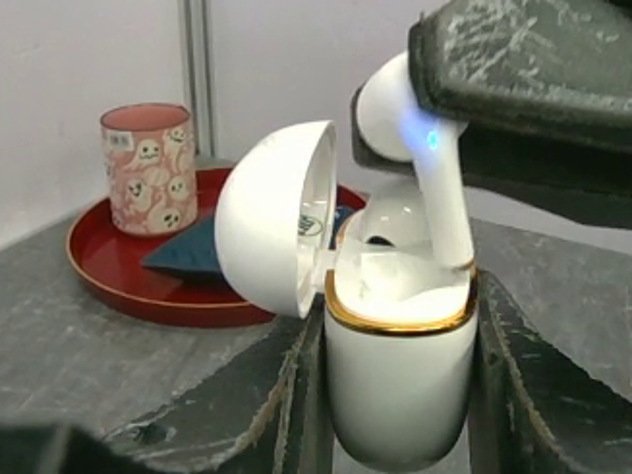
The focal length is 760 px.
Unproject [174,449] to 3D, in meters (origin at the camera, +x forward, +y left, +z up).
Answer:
(0.072, 0.013, -0.019)

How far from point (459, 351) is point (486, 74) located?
0.127ft

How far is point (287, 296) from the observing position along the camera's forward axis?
0.365ft

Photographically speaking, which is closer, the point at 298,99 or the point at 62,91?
the point at 62,91

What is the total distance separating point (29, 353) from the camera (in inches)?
25.09

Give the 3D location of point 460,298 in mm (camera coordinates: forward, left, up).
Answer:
(108, -21, -9)

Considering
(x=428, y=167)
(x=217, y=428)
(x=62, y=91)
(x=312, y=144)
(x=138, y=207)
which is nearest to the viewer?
(x=217, y=428)

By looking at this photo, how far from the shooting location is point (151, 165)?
75.9cm

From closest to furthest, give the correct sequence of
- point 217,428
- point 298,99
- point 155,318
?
point 217,428 → point 155,318 → point 298,99

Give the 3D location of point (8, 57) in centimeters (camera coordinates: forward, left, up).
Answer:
(78.9, 30.4, 18.1)

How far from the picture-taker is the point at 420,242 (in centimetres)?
11.6

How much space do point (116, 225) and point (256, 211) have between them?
28.46 inches

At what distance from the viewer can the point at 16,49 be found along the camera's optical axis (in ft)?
2.61

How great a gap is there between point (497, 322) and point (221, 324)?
558 millimetres

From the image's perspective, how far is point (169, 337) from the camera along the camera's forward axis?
651 millimetres

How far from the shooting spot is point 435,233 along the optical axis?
0.353 feet

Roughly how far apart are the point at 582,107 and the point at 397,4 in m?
0.78

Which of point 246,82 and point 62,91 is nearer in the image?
point 62,91

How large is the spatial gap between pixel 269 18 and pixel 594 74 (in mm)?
870

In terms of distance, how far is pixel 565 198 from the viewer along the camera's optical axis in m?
0.13

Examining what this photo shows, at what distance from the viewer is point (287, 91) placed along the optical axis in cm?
96.4

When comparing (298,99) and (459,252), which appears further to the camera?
(298,99)

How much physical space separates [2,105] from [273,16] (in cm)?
32.3
